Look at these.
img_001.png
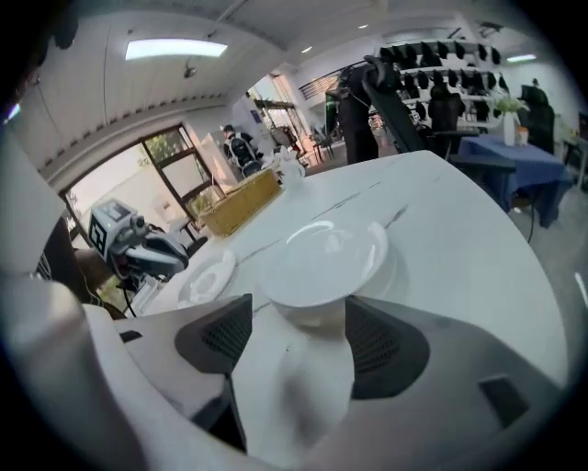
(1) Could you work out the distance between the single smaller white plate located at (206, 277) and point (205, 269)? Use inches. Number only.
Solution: 1.3
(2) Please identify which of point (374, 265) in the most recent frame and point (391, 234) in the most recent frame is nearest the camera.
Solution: point (374, 265) in the most recent frame
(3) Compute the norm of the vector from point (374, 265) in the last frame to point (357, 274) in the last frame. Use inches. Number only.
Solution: 0.8
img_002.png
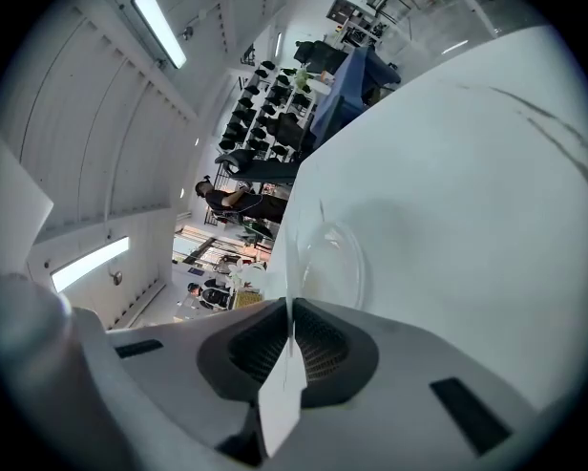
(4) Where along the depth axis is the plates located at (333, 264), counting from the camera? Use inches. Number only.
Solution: 6.8
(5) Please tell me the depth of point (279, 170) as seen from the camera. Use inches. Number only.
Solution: 30.0
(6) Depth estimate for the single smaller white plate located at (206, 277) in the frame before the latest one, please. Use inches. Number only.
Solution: 10.1
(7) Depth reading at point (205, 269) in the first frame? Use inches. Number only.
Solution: 11.1
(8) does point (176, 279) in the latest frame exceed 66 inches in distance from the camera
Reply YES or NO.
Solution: YES
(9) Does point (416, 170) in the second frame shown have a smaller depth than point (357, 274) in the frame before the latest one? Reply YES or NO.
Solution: YES
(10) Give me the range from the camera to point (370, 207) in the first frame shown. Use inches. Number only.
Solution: 8.7
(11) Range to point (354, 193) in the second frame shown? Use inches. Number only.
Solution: 6.7
